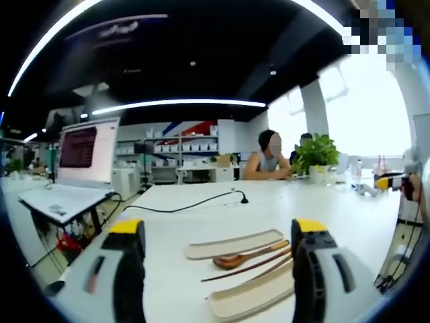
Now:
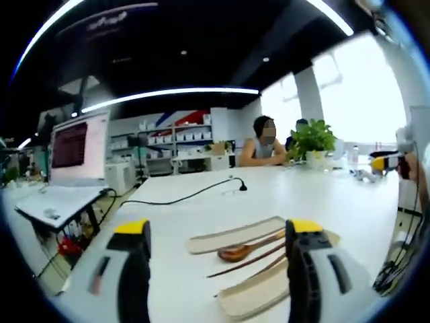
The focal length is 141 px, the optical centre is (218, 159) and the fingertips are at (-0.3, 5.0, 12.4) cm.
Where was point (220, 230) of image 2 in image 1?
[218, 239]
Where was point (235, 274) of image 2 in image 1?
[228, 280]
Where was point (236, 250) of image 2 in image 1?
[230, 259]
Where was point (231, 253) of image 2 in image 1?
[225, 261]
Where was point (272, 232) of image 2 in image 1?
[268, 244]
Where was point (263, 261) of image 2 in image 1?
[256, 270]
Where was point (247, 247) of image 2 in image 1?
[241, 257]
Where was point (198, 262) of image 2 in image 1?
[194, 267]
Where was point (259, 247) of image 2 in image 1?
[254, 257]
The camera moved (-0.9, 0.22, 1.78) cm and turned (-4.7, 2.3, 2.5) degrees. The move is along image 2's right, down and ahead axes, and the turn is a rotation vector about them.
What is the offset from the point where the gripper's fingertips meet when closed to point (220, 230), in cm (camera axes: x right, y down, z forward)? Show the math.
In image 1: (218, 239)
Lens distortion: too large to triangulate
Depth ≈ 31.8 cm
Right of the camera ≈ 0.4 cm
Down from the camera ≈ 17.5 cm
Offset = (right, down, depth) − fingertips = (0.4, 17.5, 31.8) − (-0.3, 5.0, 12.4) = (0.7, 12.5, 19.4) cm
If I closed now, would that point be between the fingertips? no
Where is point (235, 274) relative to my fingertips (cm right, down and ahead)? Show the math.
In image 1: (228, 280)
Lens distortion: too large to triangulate
Depth ≈ 17.2 cm
Right of the camera ≈ 2.7 cm
Down from the camera ≈ 18.8 cm
Offset = (right, down, depth) − fingertips = (2.7, 18.8, 17.2) − (-0.3, 5.0, 12.4) = (3.0, 13.8, 4.8) cm
If I closed now, would that point be between the fingertips? no
